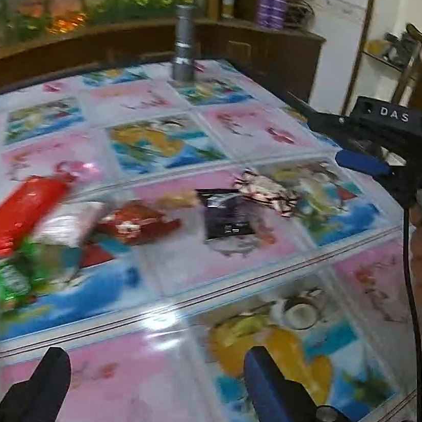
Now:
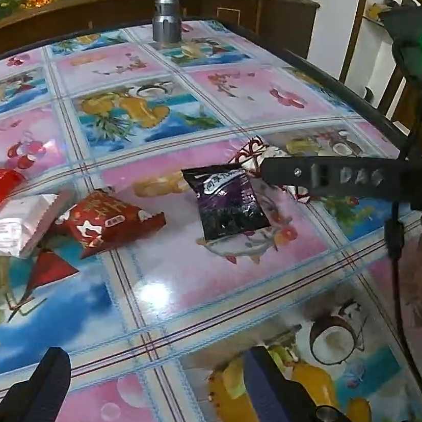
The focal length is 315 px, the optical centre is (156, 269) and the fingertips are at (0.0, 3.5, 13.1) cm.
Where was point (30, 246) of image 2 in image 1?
[81, 238]
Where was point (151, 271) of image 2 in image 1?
[169, 259]
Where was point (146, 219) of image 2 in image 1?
[168, 222]
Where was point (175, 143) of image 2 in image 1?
[188, 171]
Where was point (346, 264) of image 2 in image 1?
[314, 262]
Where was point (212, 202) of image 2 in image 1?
[214, 213]
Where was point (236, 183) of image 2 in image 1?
[233, 202]
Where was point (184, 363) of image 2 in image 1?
[191, 321]
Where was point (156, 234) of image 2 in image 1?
[173, 234]
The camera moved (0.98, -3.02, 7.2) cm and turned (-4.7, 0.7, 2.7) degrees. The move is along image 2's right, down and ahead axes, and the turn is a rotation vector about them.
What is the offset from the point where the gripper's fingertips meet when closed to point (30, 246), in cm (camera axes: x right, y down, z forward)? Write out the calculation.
In image 1: (81, 238)
Lens distortion: too large to triangulate
Depth ~ 17.7 cm
Right of the camera ~ -7.5 cm
Down from the camera ~ -1.3 cm
From the fingertips = (right, down, depth) - fingertips = (-7.5, -1.3, 17.7) - (0.0, 3.5, 13.1) = (-7.5, -4.8, 4.6) cm
Is that point where the fingertips would close? no
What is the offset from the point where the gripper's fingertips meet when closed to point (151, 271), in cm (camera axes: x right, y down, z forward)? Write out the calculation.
In image 1: (169, 259)
Lens distortion: small
Without the rotation = (169, 259) rotated by (4.7, -0.7, -2.7) degrees = (164, 233)
Disparity in y = 233 - 271 = -38 px
Pixels from centre = 233 - 269 = -36 px
Depth = (focal length * move down - pixels from centre * move ahead) / disparity = (315 * (-3.02) - (-36) * 7.2) / (-38) = (-951.3 - (-259.2)) / (-38) = -692.1 / (-38) = 18.2 cm
Right of the camera = (x - centre x) * depth / focal length = (151 - 156) * 18.2 / 315 = -0.3 cm
Down from the camera = (y - centre y) * depth / focal length = (271 - 269) * 18.2 / 315 = 0.1 cm
From the fingertips = (right, down, depth) - fingertips = (-0.3, 0.1, 18.2) - (0.0, 3.5, 13.1) = (-0.3, -3.4, 5.1) cm
Is that point where the fingertips would close? no
